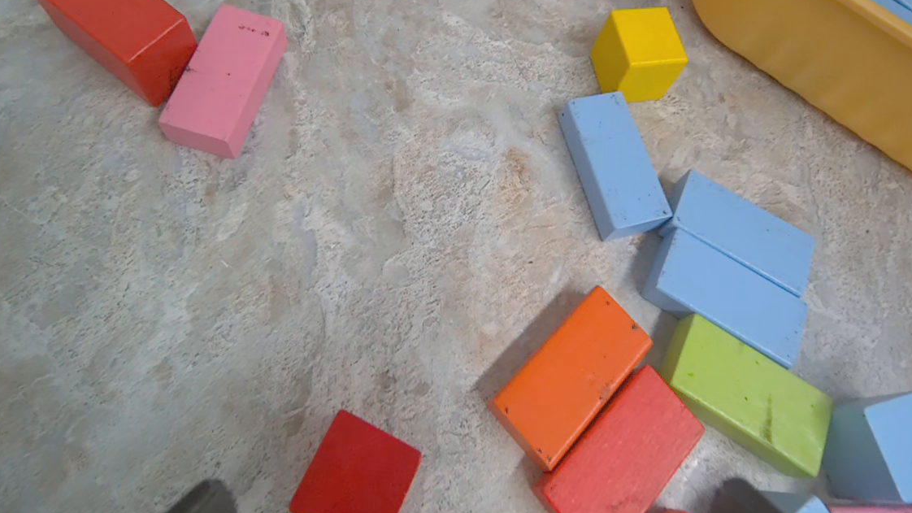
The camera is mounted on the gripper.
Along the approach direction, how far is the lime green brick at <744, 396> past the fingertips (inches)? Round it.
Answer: 3
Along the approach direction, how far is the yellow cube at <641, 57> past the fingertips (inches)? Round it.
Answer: 7
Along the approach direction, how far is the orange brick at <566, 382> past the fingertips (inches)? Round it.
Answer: 3
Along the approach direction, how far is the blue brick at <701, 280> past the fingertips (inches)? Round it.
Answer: 4
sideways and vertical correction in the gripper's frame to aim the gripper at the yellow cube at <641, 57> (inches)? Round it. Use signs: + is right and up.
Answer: (3, 1)
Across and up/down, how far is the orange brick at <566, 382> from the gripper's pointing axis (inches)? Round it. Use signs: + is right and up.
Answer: (1, -2)
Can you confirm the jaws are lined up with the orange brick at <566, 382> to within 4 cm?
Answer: Nope.
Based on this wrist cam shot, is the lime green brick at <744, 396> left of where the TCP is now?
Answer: Nope.
